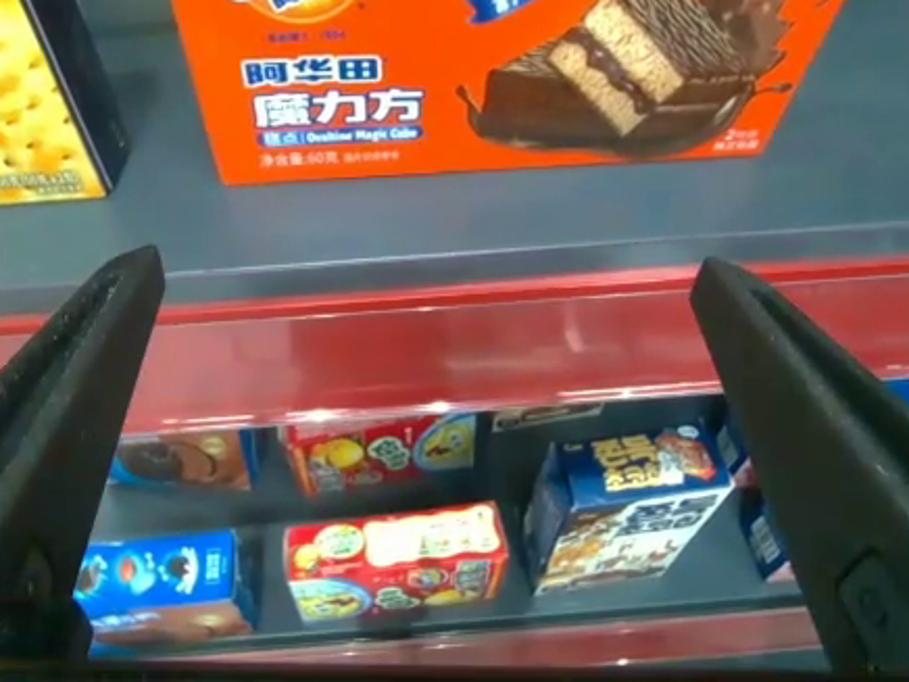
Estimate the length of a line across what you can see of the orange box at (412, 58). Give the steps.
Actual size: about 20.8 cm
Edges: (188, 58), (814, 58)
Size in pixels = 814 - 188 = 626 px
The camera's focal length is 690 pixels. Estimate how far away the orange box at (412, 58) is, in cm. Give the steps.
Distance from the camera = focal length * actual size / size in pixels = 690 * 20.8 / 626 = 22.9 cm
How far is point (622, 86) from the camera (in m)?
0.239
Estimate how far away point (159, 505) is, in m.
0.555
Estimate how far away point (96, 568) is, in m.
0.459
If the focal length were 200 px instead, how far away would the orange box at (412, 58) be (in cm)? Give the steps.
Distance from the camera = focal length * actual size / size in pixels = 200 * 20.8 / 626 = 6.6 cm
